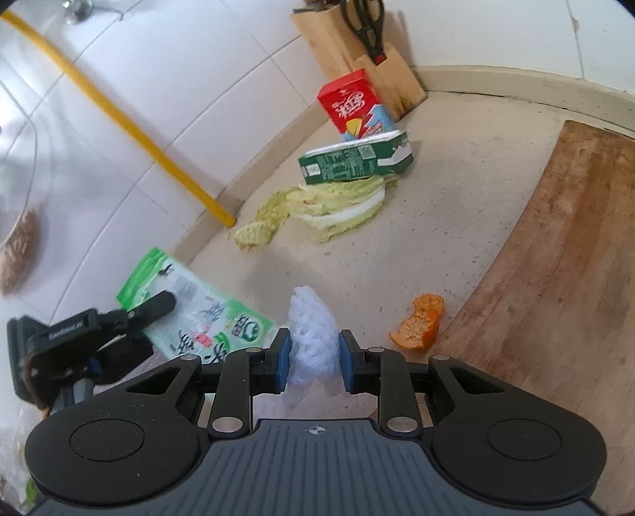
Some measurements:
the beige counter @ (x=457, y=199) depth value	0.256 m
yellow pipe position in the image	(x=119, y=119)
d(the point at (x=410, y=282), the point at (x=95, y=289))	0.524 m
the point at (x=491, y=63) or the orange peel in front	the orange peel
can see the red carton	yes
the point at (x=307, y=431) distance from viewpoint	0.055 m
